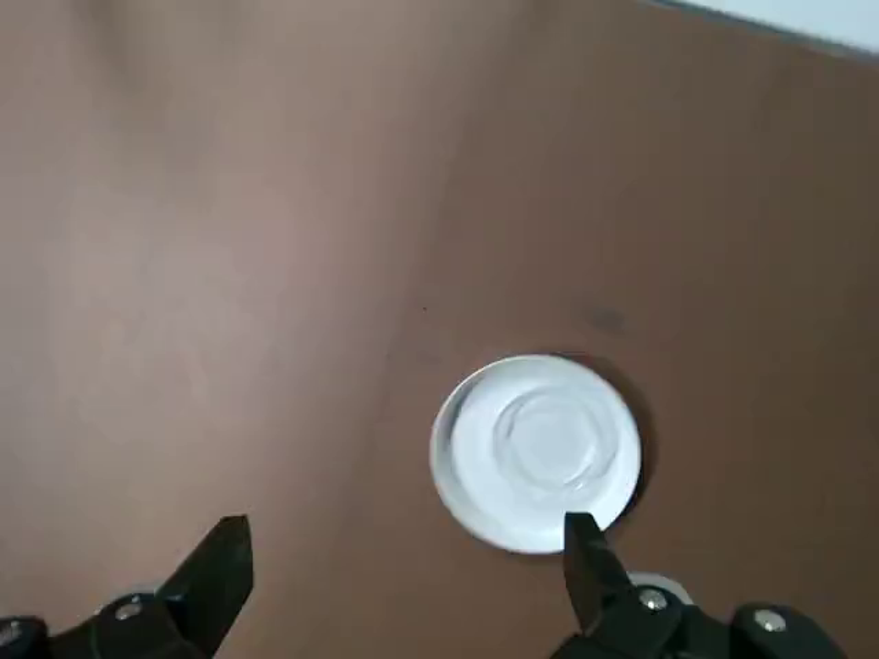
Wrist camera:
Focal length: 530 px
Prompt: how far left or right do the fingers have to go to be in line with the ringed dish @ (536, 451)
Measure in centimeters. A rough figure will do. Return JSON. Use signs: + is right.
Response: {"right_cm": 10}

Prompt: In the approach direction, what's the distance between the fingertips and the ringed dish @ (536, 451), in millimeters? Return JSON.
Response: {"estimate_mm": 329}

